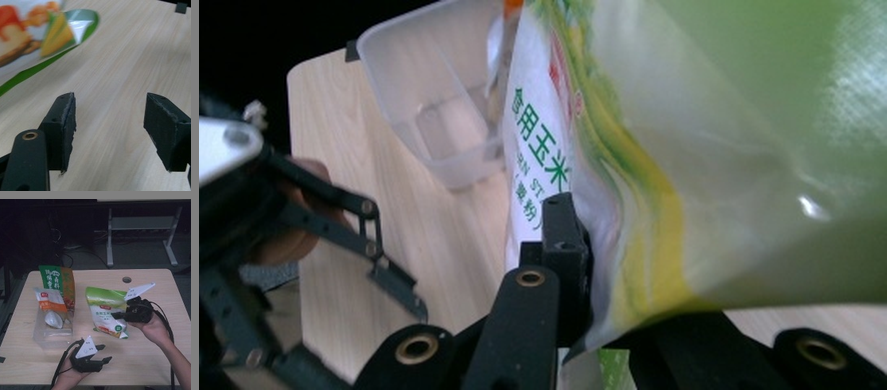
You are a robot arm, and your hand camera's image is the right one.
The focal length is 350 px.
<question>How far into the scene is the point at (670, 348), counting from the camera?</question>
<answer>Estimated at 6 centimeters.</answer>
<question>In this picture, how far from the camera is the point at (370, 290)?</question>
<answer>Roughly 27 centimeters.</answer>
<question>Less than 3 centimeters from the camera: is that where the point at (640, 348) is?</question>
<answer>No.</answer>
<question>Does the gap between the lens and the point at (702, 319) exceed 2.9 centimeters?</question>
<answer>Yes.</answer>
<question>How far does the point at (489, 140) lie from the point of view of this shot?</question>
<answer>Looks like 28 centimeters.</answer>
